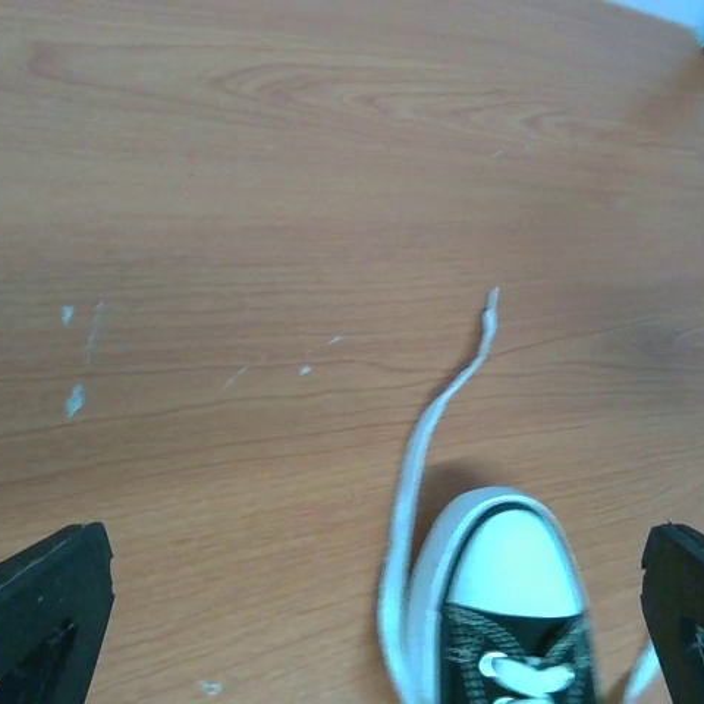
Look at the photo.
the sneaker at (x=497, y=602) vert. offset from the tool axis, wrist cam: 12.1 cm down
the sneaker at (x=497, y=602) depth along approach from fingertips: 10.0 cm
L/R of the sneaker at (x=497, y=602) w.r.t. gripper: Right
